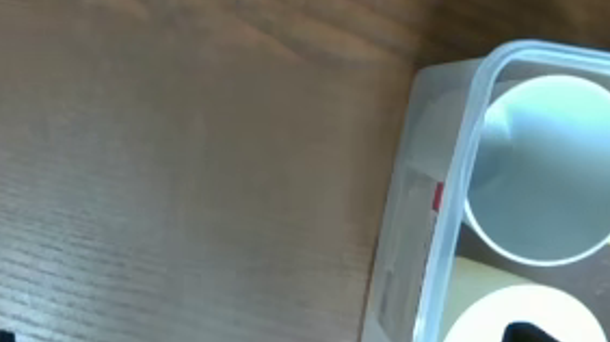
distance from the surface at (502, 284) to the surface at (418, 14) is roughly 14.2 cm
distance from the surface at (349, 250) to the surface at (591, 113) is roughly 13.5 cm
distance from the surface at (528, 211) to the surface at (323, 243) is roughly 10.0 cm
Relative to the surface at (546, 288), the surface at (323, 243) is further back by 7.1 cm.
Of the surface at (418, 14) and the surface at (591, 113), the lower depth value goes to the surface at (591, 113).
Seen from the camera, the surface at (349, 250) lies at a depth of 37.1 cm.
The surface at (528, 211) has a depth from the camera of 33.7 cm.
